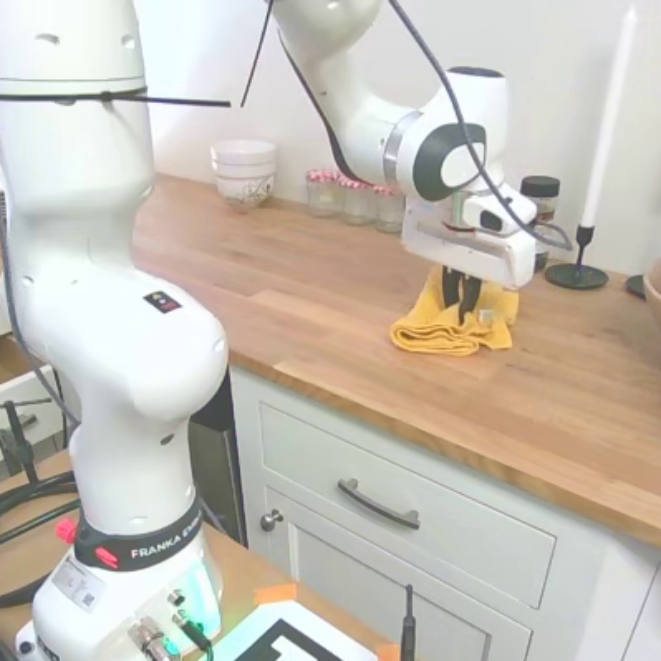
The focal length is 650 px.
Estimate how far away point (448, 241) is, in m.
0.875
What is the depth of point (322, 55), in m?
0.598
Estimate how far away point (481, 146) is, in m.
0.725
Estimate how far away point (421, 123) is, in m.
0.706
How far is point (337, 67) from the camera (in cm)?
69.9
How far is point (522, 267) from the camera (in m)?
0.810
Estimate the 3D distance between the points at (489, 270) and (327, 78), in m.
0.316
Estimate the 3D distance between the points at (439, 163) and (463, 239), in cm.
17.3
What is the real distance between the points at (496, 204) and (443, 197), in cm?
9.6
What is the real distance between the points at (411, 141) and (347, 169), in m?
0.116
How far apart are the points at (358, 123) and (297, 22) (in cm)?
21.0
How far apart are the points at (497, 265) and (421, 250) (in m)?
0.125
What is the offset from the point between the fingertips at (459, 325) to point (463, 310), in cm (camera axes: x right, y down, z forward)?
-0.3, -1.8, -3.4
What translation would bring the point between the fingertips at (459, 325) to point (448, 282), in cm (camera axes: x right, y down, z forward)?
-2.5, -5.7, -3.9
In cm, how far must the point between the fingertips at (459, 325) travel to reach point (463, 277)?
8.8
